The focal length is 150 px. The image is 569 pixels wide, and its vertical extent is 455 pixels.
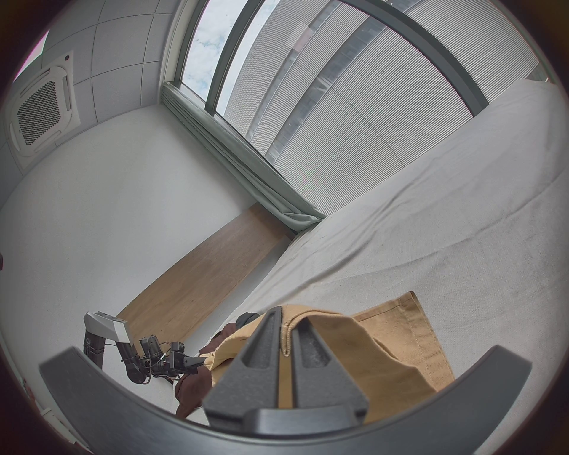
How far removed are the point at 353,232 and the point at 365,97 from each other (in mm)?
765

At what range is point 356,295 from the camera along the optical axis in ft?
0.983

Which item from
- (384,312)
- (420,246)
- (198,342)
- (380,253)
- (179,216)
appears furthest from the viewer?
(179,216)

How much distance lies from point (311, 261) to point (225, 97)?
1.661 m

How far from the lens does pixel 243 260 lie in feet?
3.597

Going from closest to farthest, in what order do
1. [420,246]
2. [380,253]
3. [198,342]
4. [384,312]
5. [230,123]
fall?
[384,312] < [420,246] < [380,253] < [198,342] < [230,123]

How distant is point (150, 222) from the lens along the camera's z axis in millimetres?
895

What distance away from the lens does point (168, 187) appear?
104.9 centimetres

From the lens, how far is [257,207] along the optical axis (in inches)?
53.05

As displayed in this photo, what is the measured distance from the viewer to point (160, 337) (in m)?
0.622

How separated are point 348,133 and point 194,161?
4.308 ft

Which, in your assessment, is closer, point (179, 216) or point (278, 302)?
point (278, 302)

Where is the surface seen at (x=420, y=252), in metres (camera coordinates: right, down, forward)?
(0.275, 0.048, 0.241)

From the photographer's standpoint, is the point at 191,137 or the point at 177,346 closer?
the point at 177,346

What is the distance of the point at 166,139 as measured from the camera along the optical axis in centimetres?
118.3

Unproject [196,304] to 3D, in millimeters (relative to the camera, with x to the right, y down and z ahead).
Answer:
(-539, 474, 815)

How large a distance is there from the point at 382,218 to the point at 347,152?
59.0 cm

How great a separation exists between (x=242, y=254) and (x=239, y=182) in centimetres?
62.7

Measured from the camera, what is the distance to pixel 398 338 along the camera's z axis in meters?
0.152

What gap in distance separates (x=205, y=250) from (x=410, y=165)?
133.2 cm

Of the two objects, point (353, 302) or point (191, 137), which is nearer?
point (353, 302)

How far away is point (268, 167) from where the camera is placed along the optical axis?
45.09 inches

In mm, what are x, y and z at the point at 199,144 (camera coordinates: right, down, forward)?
(-869, -870, 1353)
